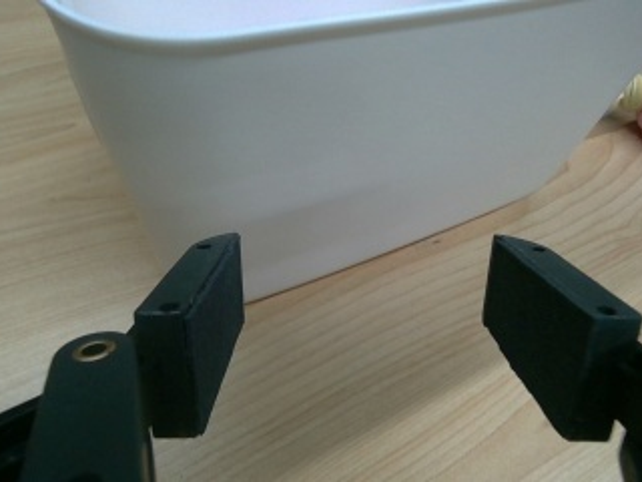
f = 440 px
Operator: Point to the bin wall.
Robot: x=350, y=151
Operator: Judging from the image, how far is point x=594, y=51 from point x=480, y=97? Tell me briefly.
Robot: Roughly 55 mm in a straight line.
